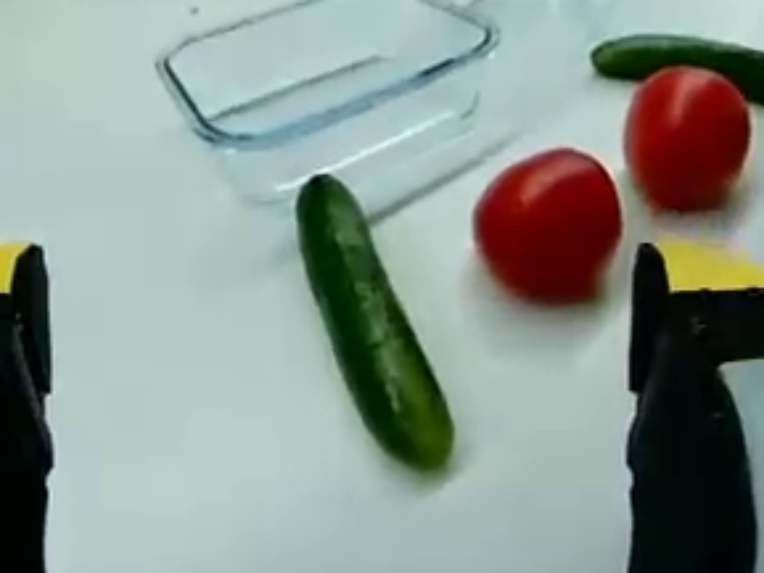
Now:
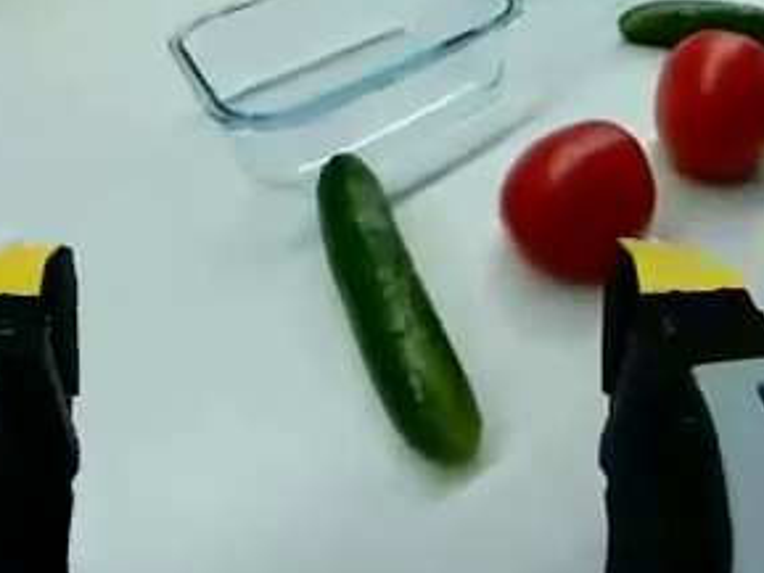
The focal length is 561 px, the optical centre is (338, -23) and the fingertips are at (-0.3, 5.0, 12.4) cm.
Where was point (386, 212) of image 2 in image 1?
[363, 231]
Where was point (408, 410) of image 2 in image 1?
[384, 418]
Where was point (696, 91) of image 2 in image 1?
[664, 123]
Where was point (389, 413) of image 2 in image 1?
[366, 420]
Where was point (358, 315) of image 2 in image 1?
[336, 327]
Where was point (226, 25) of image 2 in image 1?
[211, 45]
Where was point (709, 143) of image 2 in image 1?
[676, 173]
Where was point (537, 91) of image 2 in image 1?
[511, 120]
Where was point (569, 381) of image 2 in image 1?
[542, 393]
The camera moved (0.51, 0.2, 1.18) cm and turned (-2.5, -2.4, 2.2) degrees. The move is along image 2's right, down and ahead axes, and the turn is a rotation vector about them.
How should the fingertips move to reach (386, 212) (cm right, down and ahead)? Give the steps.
Same point in image 1: (363, 231)
Lens distortion: too large to triangulate
Depth ≈ 22.2 cm
Right of the camera ≈ 2.0 cm
Down from the camera ≈ 9.9 cm
Offset = (right, down, depth) - fingertips = (2.0, 9.9, 22.2) - (-0.3, 5.0, 12.4) = (2.3, 4.9, 9.8) cm
Between the fingers? no
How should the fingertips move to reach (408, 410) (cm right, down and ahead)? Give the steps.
Same point in image 1: (384, 418)
Lens distortion: too large to triangulate
Depth ≈ 13.8 cm
Right of the camera ≈ 2.2 cm
Down from the camera ≈ 13.8 cm
Offset = (right, down, depth) - fingertips = (2.2, 13.8, 13.8) - (-0.3, 5.0, 12.4) = (2.5, 8.8, 1.4) cm
Between the fingers? no
